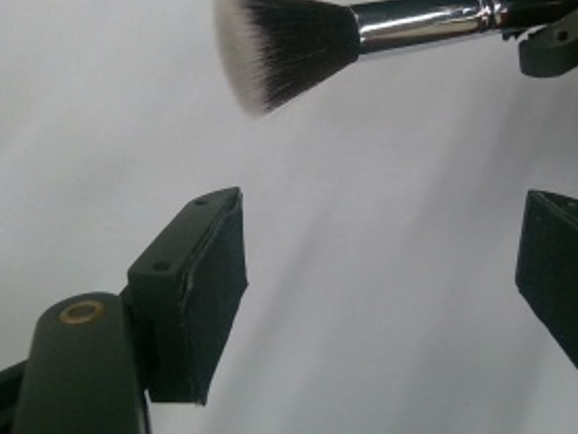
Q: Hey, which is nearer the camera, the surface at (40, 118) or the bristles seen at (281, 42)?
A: The bristles seen at (281, 42)
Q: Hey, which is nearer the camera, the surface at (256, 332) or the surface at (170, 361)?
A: The surface at (170, 361)
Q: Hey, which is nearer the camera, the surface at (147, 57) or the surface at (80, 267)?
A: The surface at (80, 267)
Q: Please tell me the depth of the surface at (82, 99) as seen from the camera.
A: 200mm
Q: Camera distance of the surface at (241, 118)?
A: 207mm
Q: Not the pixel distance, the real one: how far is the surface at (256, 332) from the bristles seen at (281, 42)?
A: 118mm
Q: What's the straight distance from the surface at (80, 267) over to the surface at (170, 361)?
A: 122mm
